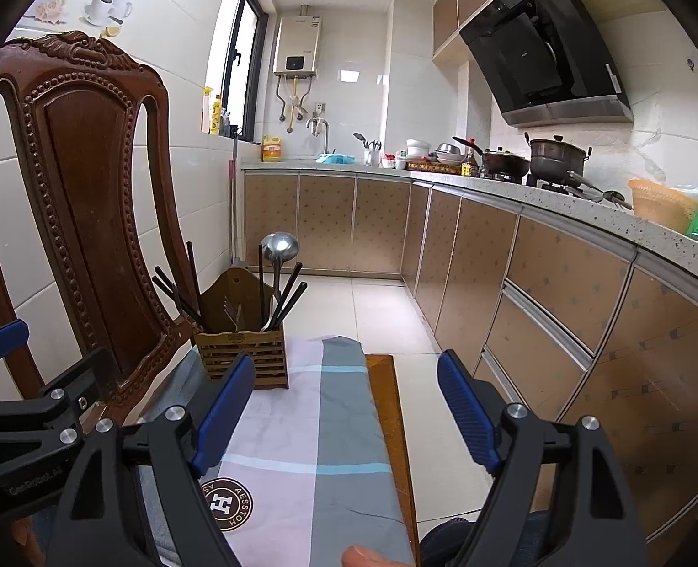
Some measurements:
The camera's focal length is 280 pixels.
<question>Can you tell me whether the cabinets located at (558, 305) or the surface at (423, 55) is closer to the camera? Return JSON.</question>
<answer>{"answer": "cabinets located at (558, 305)"}</answer>
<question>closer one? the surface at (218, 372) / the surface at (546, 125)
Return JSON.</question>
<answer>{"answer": "surface at (218, 372)"}</answer>
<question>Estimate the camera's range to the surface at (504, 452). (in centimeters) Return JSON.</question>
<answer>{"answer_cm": 6.1}</answer>
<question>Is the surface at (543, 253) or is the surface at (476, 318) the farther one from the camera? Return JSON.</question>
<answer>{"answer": "surface at (476, 318)"}</answer>
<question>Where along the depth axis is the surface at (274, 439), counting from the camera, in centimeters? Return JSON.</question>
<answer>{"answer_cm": 34.9}</answer>
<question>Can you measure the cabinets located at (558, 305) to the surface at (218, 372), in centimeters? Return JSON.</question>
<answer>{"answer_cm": 70.0}</answer>
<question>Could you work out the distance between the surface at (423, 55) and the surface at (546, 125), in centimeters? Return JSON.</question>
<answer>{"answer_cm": 112.7}</answer>
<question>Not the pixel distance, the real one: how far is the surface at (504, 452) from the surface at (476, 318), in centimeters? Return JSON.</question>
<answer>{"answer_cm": 93.8}</answer>
